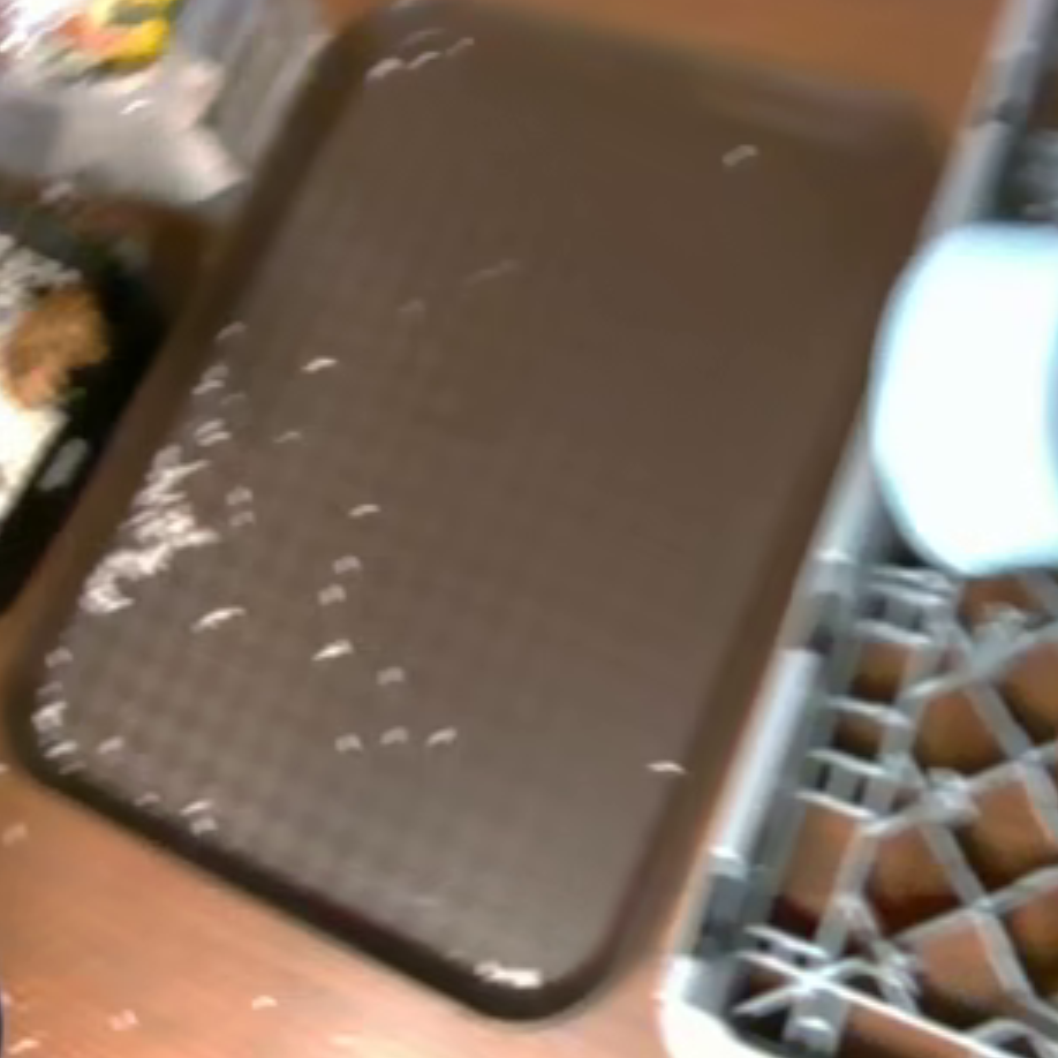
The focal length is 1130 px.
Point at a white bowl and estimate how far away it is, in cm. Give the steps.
Pixel: (1042, 347)
Endpoints: (1037, 226), (1037, 561)
Span in the image = 561 - 226 = 335 px
Actual span: about 10.1 cm
Distance from the camera = focal length * actual span / span in the image = 1130 * 10.1 / 335 = 34.1 cm
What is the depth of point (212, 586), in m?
0.49
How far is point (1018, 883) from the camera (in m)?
0.39
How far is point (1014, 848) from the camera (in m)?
0.39
